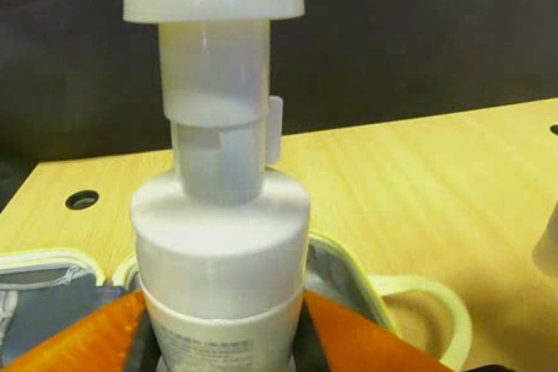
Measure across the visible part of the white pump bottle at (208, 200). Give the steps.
Actual size: about 4.5 cm
Endpoints: (131, 203), (308, 197)
Size in pixels = sqrt((308 - 131)^2 + (203 - 197)^2) = 177 px
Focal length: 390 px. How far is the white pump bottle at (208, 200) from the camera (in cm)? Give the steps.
Depth = focal length * actual size / size in pixels = 390 * 4.5 / 177 = 9.9 cm
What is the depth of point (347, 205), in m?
0.505
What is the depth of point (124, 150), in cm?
68.4
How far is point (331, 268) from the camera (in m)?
0.330
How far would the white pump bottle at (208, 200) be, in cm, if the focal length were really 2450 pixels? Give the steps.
Depth = focal length * actual size / size in pixels = 2450 * 4.5 / 177 = 62.3 cm
